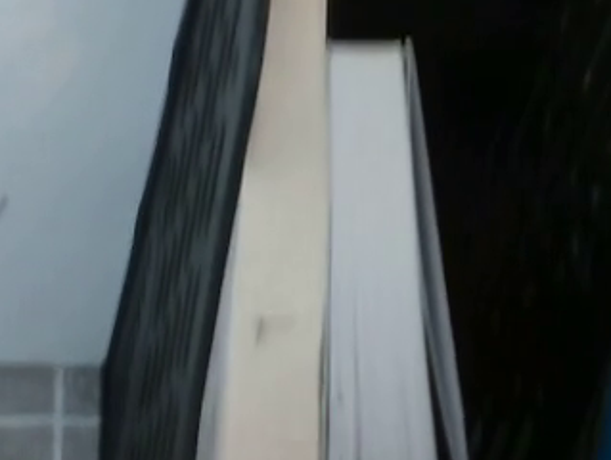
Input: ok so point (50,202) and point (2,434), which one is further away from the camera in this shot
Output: point (2,434)
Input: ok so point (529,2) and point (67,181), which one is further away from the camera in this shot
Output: point (67,181)
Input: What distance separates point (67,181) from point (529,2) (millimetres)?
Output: 156
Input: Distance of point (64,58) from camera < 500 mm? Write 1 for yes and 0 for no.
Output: 1
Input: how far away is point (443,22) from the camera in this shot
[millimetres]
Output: 295
